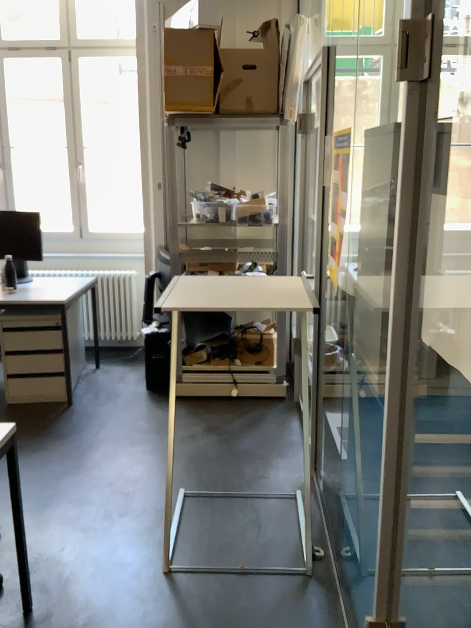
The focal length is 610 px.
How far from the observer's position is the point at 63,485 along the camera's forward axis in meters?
3.06

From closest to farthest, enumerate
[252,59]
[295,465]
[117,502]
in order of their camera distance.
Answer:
[117,502]
[295,465]
[252,59]

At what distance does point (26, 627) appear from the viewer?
216 centimetres

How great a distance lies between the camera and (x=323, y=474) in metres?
3.09

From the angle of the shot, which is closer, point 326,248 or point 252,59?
point 326,248

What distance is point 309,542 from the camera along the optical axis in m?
2.58

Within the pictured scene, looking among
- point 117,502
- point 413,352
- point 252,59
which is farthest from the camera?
point 252,59

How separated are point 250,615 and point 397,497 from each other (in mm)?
938

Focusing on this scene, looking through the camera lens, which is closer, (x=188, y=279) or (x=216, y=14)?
(x=188, y=279)

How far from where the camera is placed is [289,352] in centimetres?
418

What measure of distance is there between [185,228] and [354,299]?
225 cm

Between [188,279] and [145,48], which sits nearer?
[188,279]

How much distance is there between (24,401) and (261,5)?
125 inches

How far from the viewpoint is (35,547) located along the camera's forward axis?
2.56 m

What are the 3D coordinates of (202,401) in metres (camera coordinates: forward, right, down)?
(4.19, -0.23, 0.60)

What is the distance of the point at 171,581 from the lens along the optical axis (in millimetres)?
2379

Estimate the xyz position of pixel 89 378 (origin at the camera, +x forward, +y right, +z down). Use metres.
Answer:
(4.59, -1.10, 0.49)

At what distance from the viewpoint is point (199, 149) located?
4581 millimetres

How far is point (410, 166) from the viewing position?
132cm

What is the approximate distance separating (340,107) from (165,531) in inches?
80.5

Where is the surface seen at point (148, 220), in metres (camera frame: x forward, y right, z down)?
(4.69, -0.67, -0.72)

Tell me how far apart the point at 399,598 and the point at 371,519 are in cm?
25

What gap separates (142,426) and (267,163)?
208 cm
